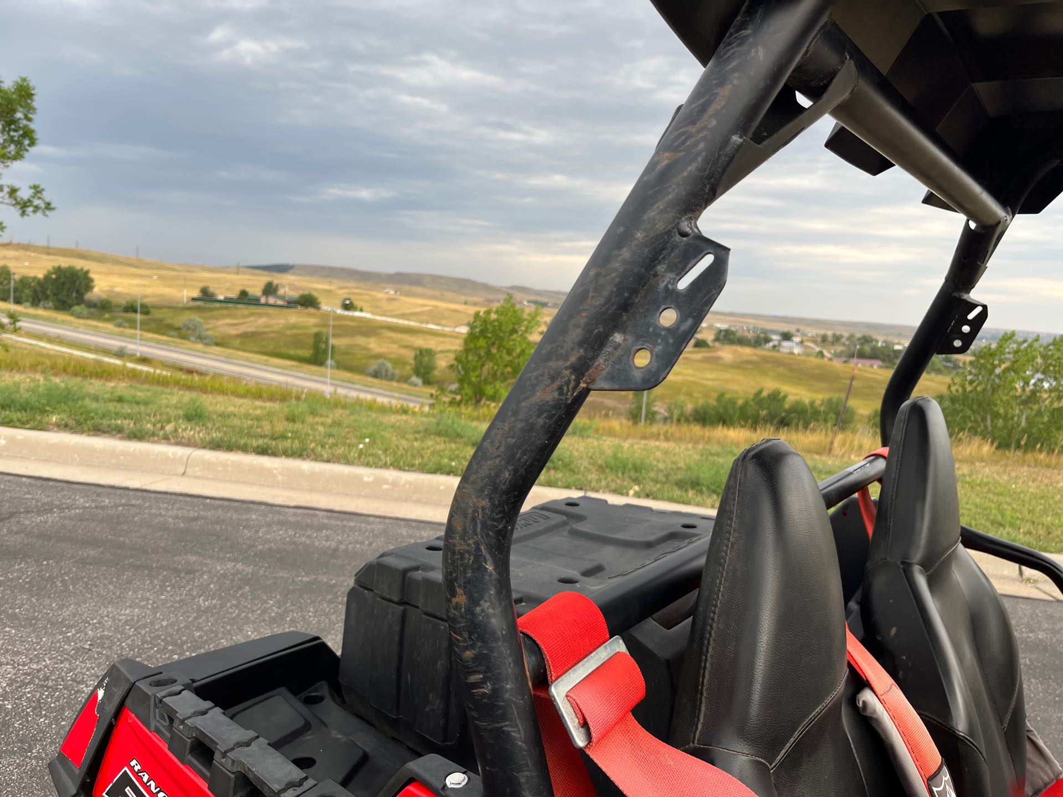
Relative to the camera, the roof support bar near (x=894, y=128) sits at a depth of 177 cm.
